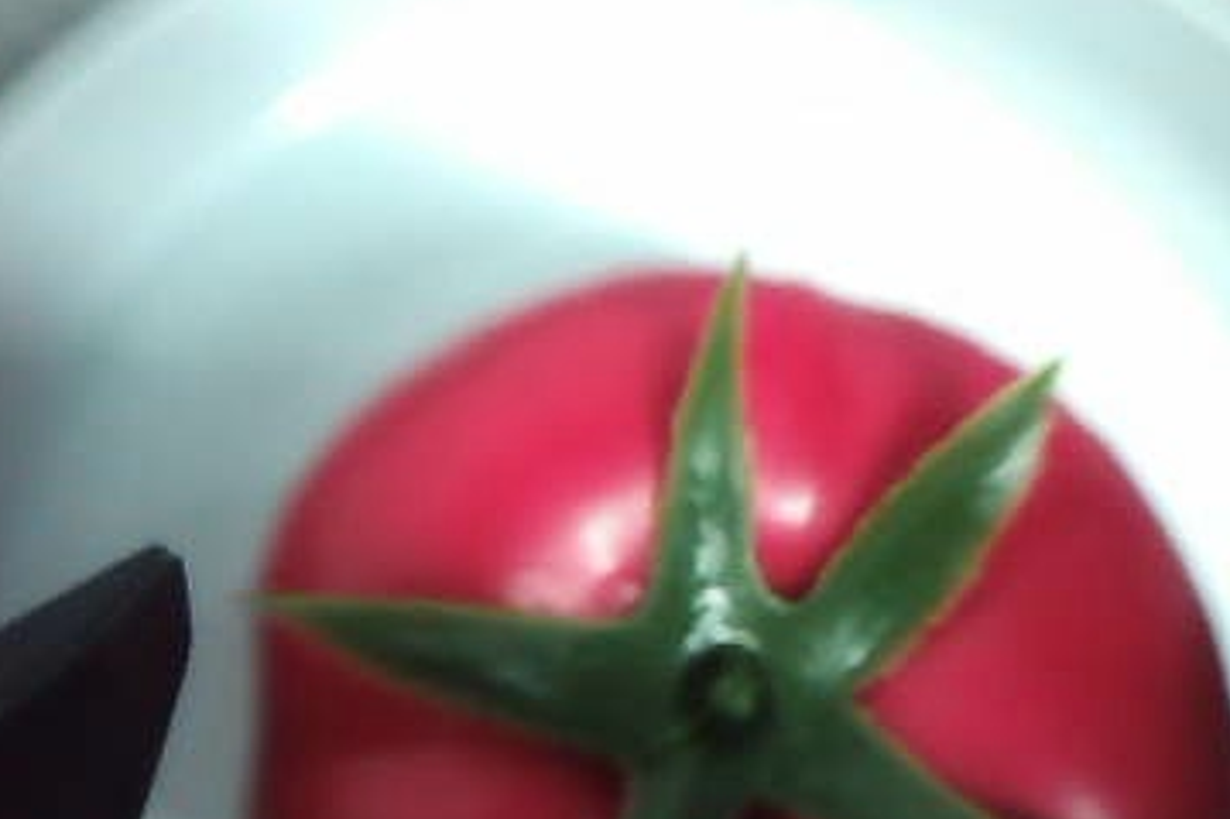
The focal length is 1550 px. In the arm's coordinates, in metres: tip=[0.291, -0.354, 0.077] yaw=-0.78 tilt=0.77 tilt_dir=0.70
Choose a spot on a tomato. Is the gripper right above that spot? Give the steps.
Tomato: pixel (745, 721)
Going straight down, the gripper lands at: (781, 580)
Gap right in the picture ≈ -0.004 m
Gap up in the picture ≈ -0.013 m
Picture right, in the arm's axes = (cos(yaw), sin(yaw)) = (cos(-0.78), sin(-0.78)) = (0.711, -0.703)
Picture up, in the arm's axes = (-sin(yaw), cos(yaw)) = (0.703, 0.711)
Move = gap right × picture right + gap up × picture up = -0.004 × (0.711, -0.703) + (-0.013) × (0.703, 0.711) = (-0.012, -0.006) m
Goal = tip + move = (0.291, -0.354) + (-0.012, -0.006) = (0.279, -0.360) m
Distance to move = √((-0.012)² + (-0.006)²) = 0.013 m
Lined up (within 0.02 m)? 0.013 < 0.02, so yes
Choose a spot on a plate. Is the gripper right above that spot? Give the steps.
Plate: pixel (59, 275)
Going straight down, the gripper lands at: (781, 580)
Gap right in the picture ≈ -0.073 m
Gap up in the picture ≈ 0.037 m
Picture right, in the arm's axes = (cos(yaw), sin(yaw)) = (cos(-0.78), sin(-0.78)) = (0.711, -0.703)
Picture up, in the arm's axes = (-sin(yaw), cos(yaw)) = (0.703, 0.711)
Move = gap right × picture right + gap up × picture up = -0.073 × (0.711, -0.703) + 0.037 × (0.703, 0.711) = (-0.026, 0.078) m
Goal = tip + move = (0.291, -0.354) + (-0.026, 0.078) = (0.265, -0.276) m
Distance to move = √((-0.026)² + 0.078²) = 0.082 m
Lined up (within 0.02 m)? 0.082 ≥ 0.02, so no
